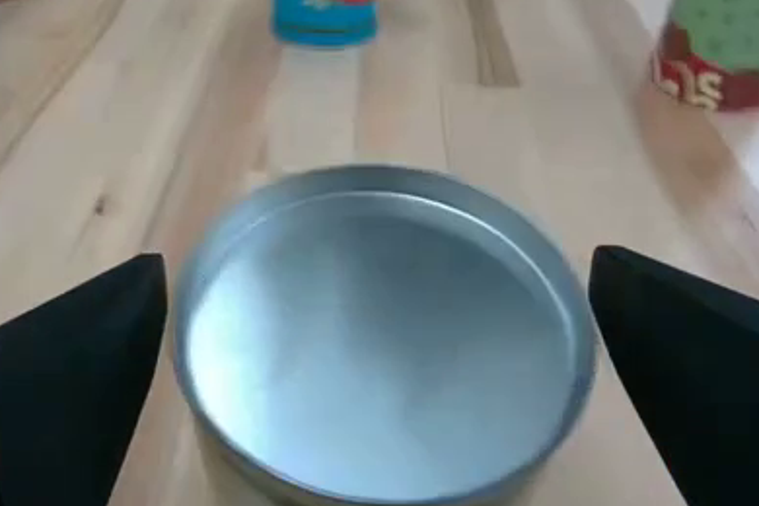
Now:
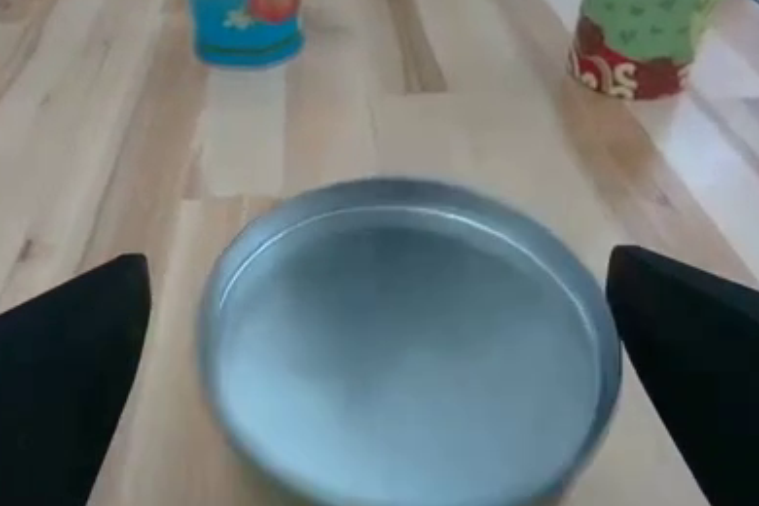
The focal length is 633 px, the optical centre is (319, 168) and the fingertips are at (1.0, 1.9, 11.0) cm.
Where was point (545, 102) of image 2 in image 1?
[622, 106]
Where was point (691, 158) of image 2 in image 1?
out of view
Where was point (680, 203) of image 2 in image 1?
out of view
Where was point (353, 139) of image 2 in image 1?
[422, 128]
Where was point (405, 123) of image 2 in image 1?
[476, 116]
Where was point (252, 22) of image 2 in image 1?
[329, 3]
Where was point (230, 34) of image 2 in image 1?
[307, 13]
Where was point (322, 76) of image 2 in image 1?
[394, 63]
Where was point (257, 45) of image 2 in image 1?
[333, 27]
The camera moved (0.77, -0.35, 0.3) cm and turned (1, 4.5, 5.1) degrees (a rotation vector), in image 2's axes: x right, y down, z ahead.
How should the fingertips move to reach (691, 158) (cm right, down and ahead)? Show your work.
Same point in image 1: out of view, so can't triangulate
Estimated depth ≈ 29.3 cm
Right of the camera ≈ 17.4 cm
Down from the camera ≈ -0.4 cm
Offset = (right, down, depth) − fingertips = (17.4, -0.4, 29.3) − (1.0, 1.9, 11.0) = (16.4, -2.3, 18.3) cm
Between the fingers? no
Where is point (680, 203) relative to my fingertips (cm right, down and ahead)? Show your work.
Same point in image 1: out of view, so can't triangulate
Estimated depth ≈ 26.9 cm
Right of the camera ≈ 15.5 cm
Down from the camera ≈ 1.5 cm
Offset = (right, down, depth) − fingertips = (15.5, 1.5, 26.9) − (1.0, 1.9, 11.0) = (14.5, -0.4, 15.9) cm
Between the fingers? no
